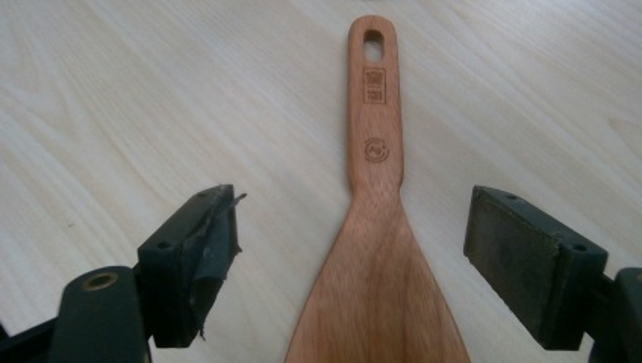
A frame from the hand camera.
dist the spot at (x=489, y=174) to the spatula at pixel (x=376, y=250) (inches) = 2.7
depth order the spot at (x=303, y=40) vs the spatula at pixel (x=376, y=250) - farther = spot at (x=303, y=40)
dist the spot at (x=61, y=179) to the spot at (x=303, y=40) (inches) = 5.3
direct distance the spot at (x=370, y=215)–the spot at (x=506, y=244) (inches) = 2.5
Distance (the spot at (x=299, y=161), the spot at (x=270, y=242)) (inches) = 1.6
